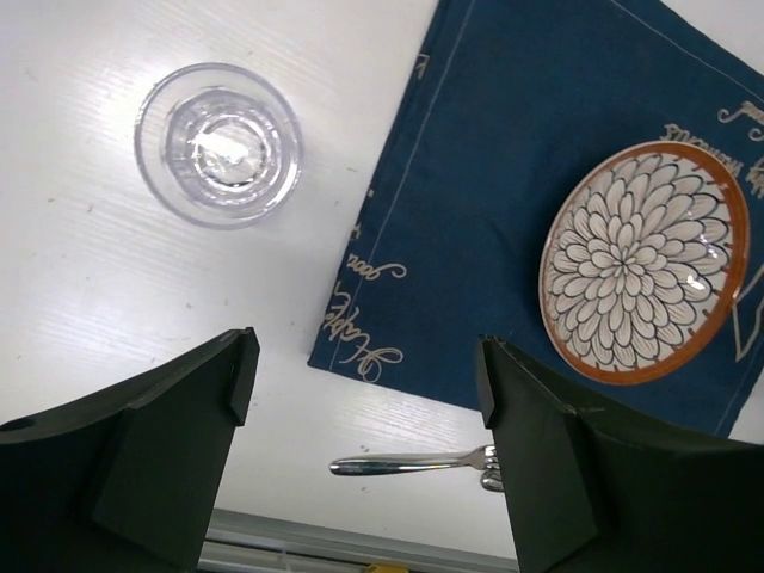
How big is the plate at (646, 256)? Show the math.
Physical size ≈ 20.3 cm
Opposite edges: (587, 375), (700, 149)
Size in pixels = √((700 - 587)² + (375 - 149)²) = 253 px
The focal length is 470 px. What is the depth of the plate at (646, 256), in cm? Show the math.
Depth = focal length × physical size / size in pixels = 470 × 20.3 / 253 = 37.7 cm
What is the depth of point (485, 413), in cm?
14.9
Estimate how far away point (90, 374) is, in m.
0.34
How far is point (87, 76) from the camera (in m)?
0.29
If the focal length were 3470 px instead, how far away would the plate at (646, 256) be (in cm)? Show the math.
Depth = focal length × physical size / size in pixels = 3470 × 20.3 / 253 = 278.4 cm
